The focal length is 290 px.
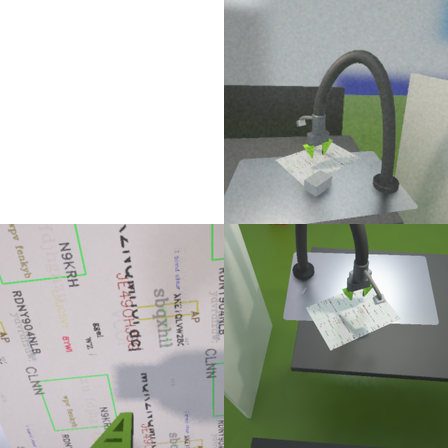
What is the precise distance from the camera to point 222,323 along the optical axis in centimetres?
14.8

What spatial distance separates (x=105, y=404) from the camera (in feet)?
0.606

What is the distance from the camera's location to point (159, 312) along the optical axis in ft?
0.486

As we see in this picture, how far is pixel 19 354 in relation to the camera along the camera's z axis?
170 mm

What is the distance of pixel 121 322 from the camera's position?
0.503 ft

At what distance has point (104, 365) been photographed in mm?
169

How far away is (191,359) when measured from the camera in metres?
0.162

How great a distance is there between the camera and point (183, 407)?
181mm

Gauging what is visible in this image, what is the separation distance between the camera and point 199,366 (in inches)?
6.46
